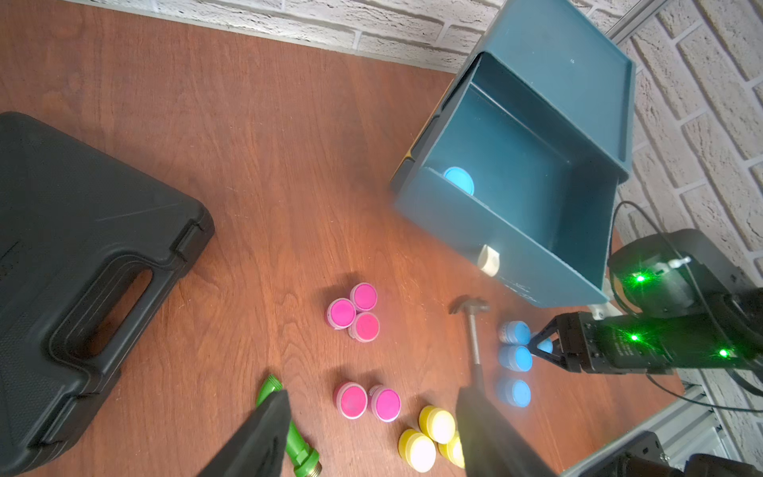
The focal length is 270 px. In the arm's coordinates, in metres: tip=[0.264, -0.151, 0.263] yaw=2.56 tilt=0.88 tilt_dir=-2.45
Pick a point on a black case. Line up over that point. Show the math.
Black case: pixel (93, 222)
Going straight down, the gripper lands at: (304, 366)
Gap right in the picture ≈ -0.200 m
Gap up in the picture ≈ 0.117 m
Picture right, in the arm's axes = (cos(yaw), sin(yaw)) = (cos(2.56), sin(2.56)) = (-0.836, 0.549)
Picture up, in the arm's axes = (-sin(yaw), cos(yaw)) = (-0.549, -0.836)
Move = gap right · picture right + gap up · picture up = -0.200 · (-0.836, 0.549) + 0.117 · (-0.549, -0.836) = (0.103, -0.208) m
New position = tip + move = (0.264, -0.151) + (0.103, -0.208) = (0.367, -0.359) m
Distance to move = √(0.103² + (-0.208)²) = 0.232 m
Lined up before the move (within 0.02 m)? 0.232 ≥ 0.02, so no
